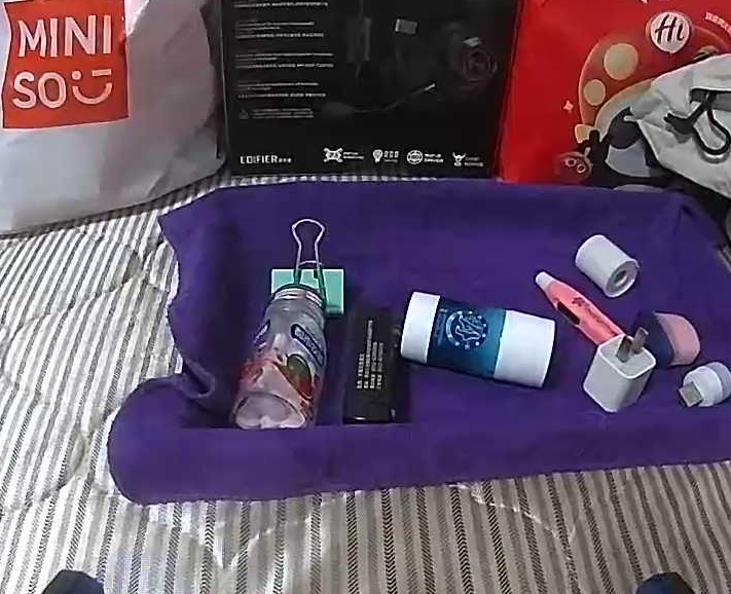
Distance of the spot at pixel (264,446) from the lens? No need to be exact.
0.25m
Next: the spot at pixel (570,211) or the spot at pixel (192,471), which is closer to the camera?
the spot at pixel (192,471)
The spot at pixel (478,328) — depth? No need to be exact.
0.30m
Please tell me the depth of the spot at pixel (149,488) as seen from the camera. No need to be exact.
0.25m
Along the viewing direction, how far away is the spot at pixel (290,265)? No need to be exact.
0.39m
Give me the range from the camera to the spot at pixel (163,157). No need to be exact.
0.43m
